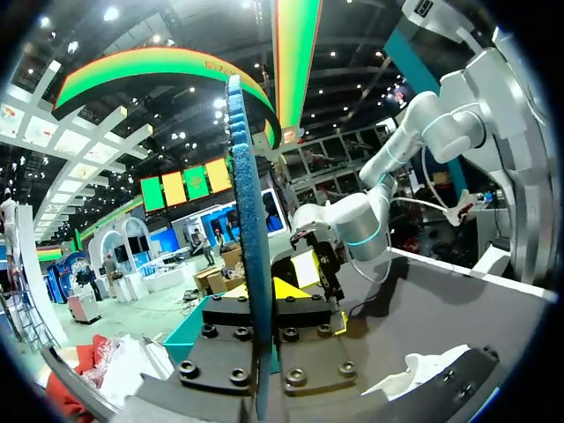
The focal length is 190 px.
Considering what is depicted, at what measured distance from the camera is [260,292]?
71 millimetres

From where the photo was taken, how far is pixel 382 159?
47.6cm

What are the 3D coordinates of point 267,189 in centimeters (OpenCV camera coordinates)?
(-29.0, -83.1, 778.3)

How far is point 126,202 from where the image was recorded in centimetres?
683.3

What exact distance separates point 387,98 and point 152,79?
8861 millimetres

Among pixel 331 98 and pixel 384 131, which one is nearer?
pixel 384 131

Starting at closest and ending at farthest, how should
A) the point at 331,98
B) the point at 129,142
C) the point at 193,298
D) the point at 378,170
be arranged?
the point at 378,170, the point at 193,298, the point at 129,142, the point at 331,98

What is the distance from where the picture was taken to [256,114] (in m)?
6.135

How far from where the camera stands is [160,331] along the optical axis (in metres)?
2.056

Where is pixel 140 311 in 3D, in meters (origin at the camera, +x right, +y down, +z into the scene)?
(-3.190, 2.430, 3.085)

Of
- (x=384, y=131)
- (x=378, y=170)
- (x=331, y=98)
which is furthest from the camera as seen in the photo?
(x=331, y=98)

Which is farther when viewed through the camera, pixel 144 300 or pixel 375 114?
pixel 375 114

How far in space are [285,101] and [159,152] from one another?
526.9 cm

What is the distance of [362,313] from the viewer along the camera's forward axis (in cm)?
45.8

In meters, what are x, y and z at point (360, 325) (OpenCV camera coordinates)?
(0.243, 0.326, 0.408)

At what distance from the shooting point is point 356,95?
6305 millimetres

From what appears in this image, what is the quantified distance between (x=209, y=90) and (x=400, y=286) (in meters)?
5.944

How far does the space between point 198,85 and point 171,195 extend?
4893 millimetres

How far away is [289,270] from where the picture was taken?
0.288 m

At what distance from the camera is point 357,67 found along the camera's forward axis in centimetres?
466.2

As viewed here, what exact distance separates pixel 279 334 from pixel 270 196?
25.342ft

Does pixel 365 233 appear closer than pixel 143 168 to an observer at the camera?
Yes

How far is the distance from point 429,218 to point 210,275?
4240 mm
